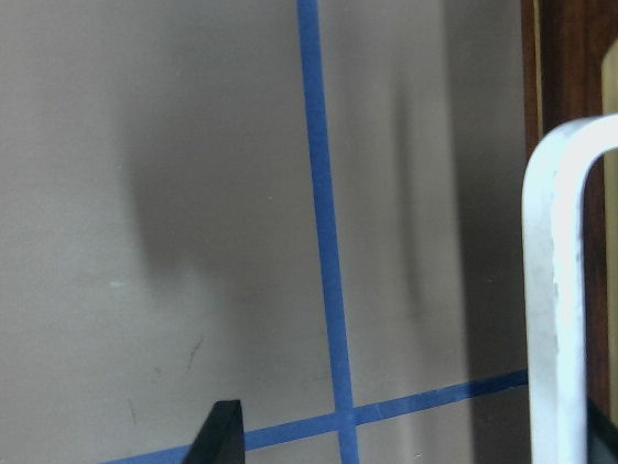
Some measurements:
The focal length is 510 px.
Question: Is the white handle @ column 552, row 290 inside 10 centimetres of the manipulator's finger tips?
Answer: yes

